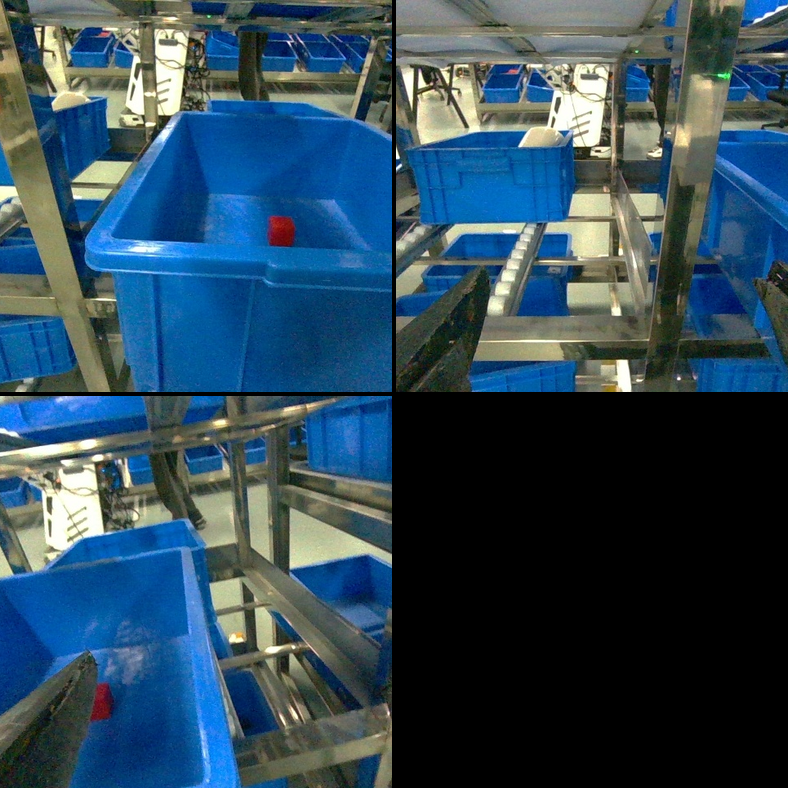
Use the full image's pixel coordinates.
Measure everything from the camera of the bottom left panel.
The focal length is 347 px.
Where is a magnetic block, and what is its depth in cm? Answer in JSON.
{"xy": [104, 701], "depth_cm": 46.8}
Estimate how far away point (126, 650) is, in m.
0.638
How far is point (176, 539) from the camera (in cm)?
101.6
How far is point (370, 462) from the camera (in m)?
0.750
